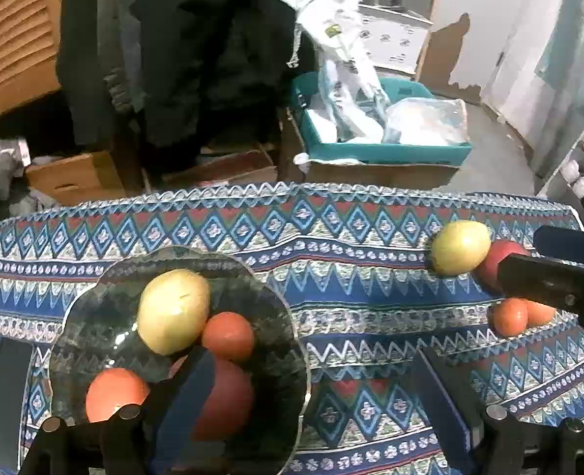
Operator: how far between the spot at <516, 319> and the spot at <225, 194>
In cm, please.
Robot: 38.1 centimeters.
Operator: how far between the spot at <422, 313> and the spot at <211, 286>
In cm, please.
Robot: 22.4 centimeters.
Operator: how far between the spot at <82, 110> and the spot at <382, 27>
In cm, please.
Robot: 68.7 centimeters.
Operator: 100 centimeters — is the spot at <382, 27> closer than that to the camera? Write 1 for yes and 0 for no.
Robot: 1
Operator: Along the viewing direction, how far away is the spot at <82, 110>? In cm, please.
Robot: 45.3 centimeters.
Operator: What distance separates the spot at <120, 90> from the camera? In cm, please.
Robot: 44.9 centimeters.
